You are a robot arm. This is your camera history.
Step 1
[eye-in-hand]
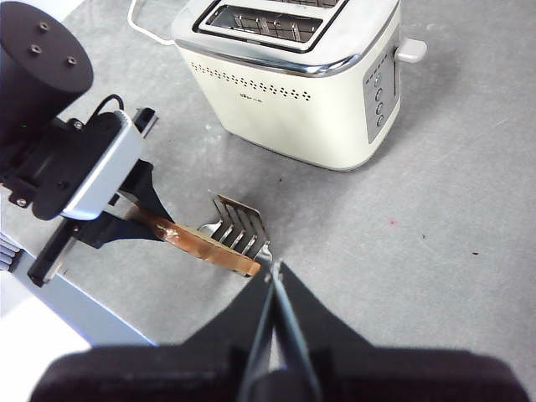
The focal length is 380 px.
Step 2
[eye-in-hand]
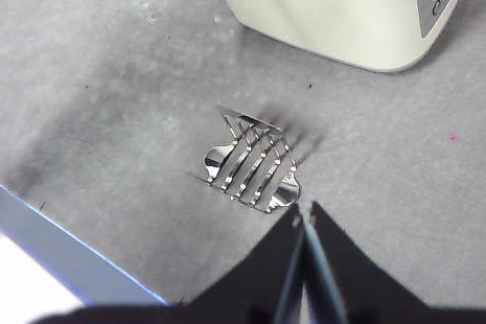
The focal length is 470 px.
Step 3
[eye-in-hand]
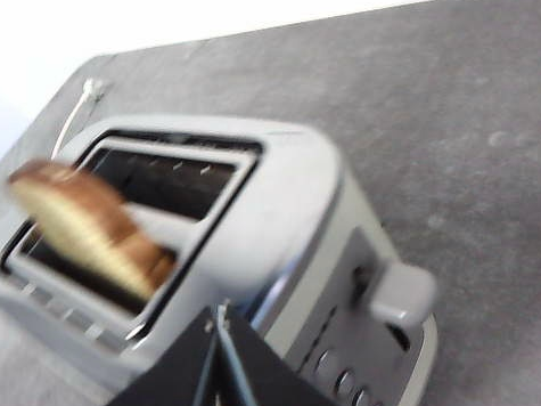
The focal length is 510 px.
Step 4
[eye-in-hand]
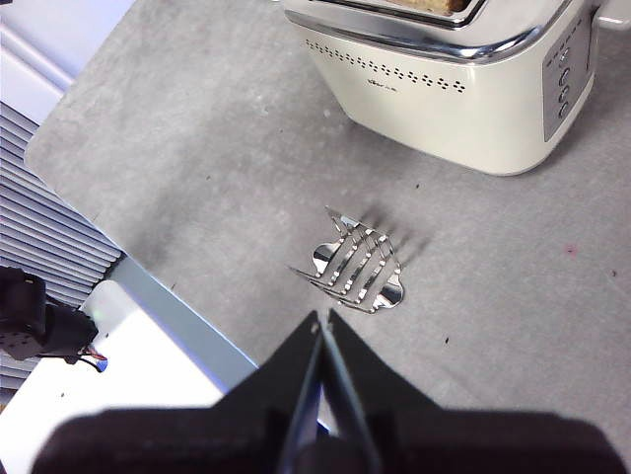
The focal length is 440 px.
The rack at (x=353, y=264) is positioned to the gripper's right.
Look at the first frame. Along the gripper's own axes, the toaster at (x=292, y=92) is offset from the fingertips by 1.8 centimetres right, 3.5 centimetres up and 29.1 centimetres forward.
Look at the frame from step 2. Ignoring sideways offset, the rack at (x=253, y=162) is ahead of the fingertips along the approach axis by 32.6 centimetres.
